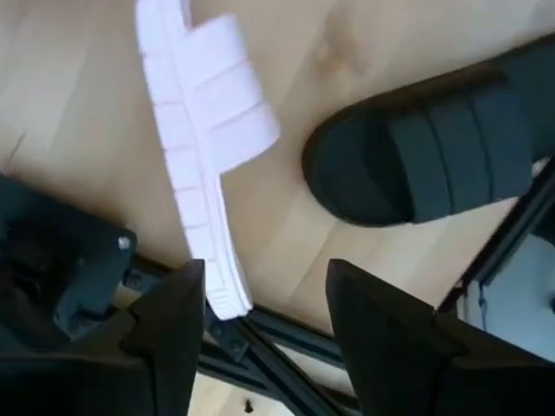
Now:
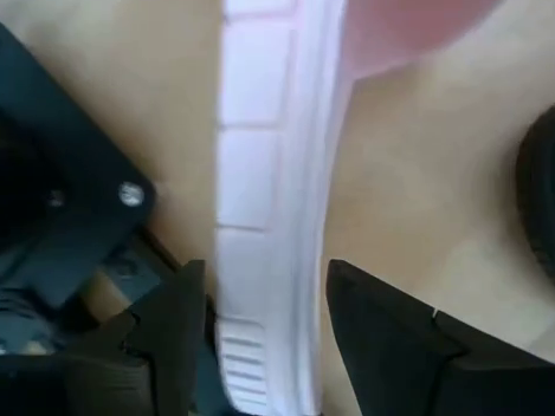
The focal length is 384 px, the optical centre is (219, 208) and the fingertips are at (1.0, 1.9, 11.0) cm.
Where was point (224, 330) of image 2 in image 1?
[207, 286]
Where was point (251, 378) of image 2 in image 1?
[223, 303]
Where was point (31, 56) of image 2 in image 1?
[18, 184]
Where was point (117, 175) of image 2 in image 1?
[113, 236]
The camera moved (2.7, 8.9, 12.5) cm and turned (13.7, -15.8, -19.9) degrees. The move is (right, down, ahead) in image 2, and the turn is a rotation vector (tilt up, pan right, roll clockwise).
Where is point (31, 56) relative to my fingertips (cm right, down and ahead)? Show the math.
Match in image 1: (18, 184)
Lens distortion: small
Without the rotation = (18, 184) rotated by (-13.7, 15.8, 19.9) degrees = (140, 229)
Parallax in y = 229 - 56 = 173 px
Pixels from centre = 229 - 208 = 21 px
Depth = (focal length × move down - pixels from centre × move ahead) / parallax = (384 × 8.9 - 21 × 12.5) / 173 = (3417.6 - 262.5) / 173 = 3155.1 / 173 = 18.2 cm
Right of the camera ≈ -9.1 cm
Down from the camera ≈ -7.3 cm
Offset = (right, down, depth) - fingertips = (-9.1, -7.3, 18.2) - (1.0, 1.9, 11.0) = (-10.1, -9.2, 7.2) cm
Between the fingers? no
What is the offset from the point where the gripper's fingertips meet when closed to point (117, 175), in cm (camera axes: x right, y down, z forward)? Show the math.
Match in image 1: (113, 236)
Lens distortion: small
Without the rotation = (113, 236) rotated by (-13.7, 15.8, 19.9) degrees = (199, 307)
Parallax in y = 307 - 175 = 132 px
Pixels from centre = 307 - 208 = 99 px
Depth = (focal length × move down - pixels from centre × move ahead) / parallax = (384 × 8.9 - 99 × 12.5) / 132 = (3417.6 - 1237.5) / 132 = 2180.1 / 132 = 16.5 cm
Right of the camera = (x - centre x) × depth / focal length = (117 - 219) × 16.5 / 384 = -4.4 cm
Down from the camera = (y - centre y) × depth / focal length = (175 - 208) × 16.5 / 384 = -1.4 cm
Offset = (right, down, depth) - fingertips = (-4.4, -1.4, 16.5) - (1.0, 1.9, 11.0) = (-5.4, -3.3, 5.5) cm
Between the fingers? no
